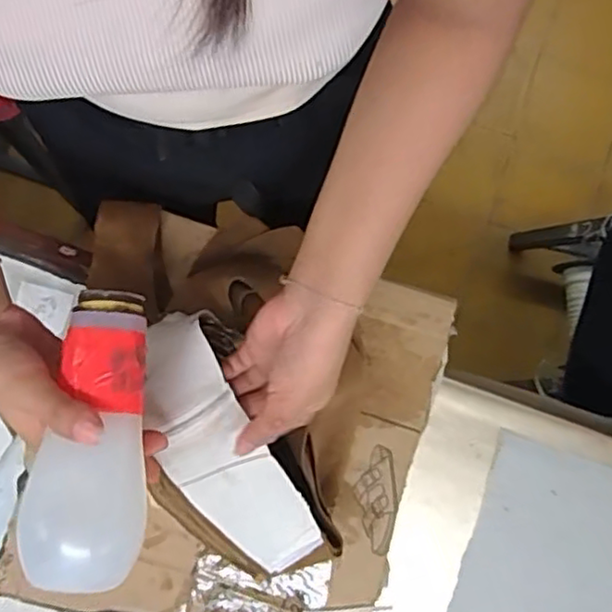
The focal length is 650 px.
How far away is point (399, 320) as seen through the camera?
61.6cm

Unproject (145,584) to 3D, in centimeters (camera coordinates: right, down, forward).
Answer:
(-14.5, 24.2, 59.4)

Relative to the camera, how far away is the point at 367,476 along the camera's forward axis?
1.999 feet

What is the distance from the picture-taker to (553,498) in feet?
2.025

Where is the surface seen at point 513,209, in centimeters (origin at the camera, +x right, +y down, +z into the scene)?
(42.4, -20.8, 136.4)

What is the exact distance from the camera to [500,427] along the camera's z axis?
62.4 cm

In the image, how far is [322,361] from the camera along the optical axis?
0.413m

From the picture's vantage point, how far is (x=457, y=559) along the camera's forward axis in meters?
0.616

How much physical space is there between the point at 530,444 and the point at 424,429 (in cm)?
9.8

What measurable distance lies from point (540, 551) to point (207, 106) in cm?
48.4

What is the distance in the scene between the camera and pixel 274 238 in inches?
23.66

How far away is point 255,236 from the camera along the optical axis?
0.603m

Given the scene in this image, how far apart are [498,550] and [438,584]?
0.062 meters

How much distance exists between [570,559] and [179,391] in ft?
1.285

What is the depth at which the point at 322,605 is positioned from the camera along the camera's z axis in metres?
0.603

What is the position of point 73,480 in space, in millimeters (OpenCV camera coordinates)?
(-135, 98, 378)
